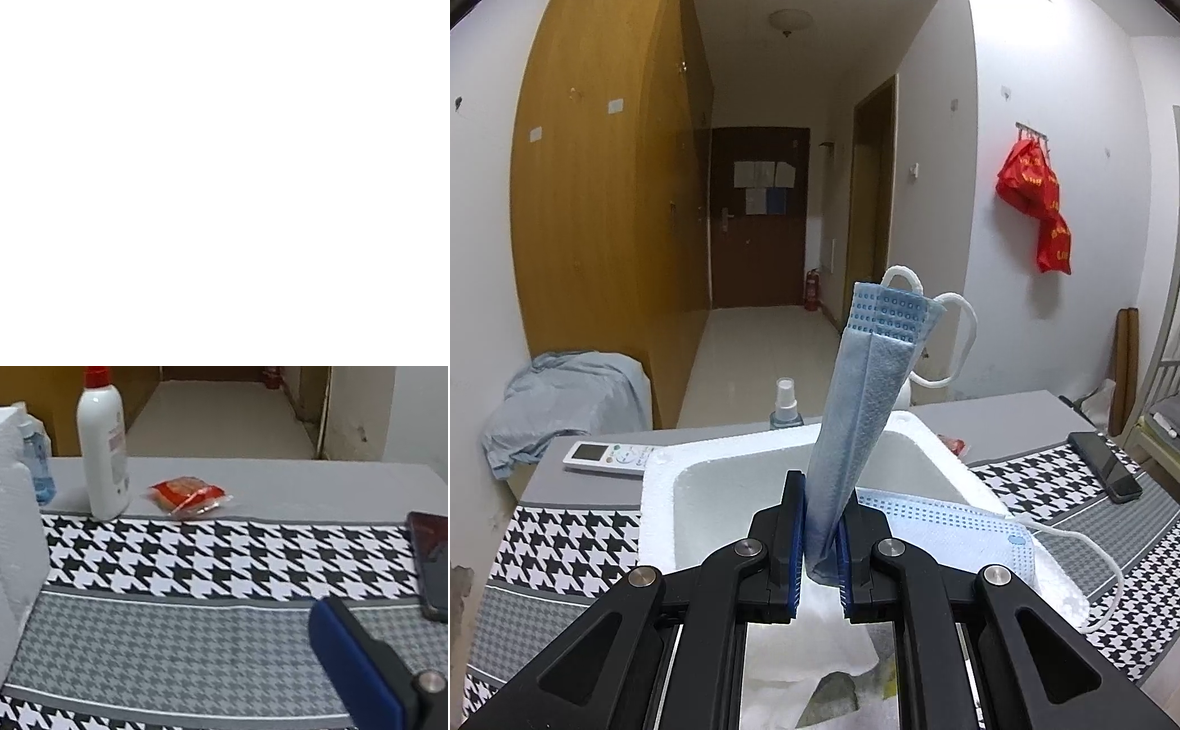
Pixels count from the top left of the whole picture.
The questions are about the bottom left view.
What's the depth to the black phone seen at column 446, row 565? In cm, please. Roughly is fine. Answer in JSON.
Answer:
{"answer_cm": 36}
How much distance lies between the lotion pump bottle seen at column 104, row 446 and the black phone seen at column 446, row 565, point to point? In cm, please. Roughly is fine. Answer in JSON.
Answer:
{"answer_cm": 37}
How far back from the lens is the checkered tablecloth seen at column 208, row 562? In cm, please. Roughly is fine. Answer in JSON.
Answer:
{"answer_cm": 38}
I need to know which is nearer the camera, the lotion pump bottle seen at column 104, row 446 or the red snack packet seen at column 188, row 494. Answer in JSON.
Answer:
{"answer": "lotion pump bottle"}
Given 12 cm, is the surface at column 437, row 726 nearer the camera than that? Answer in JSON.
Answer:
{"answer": true}
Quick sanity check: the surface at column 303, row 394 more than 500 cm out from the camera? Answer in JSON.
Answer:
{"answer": false}
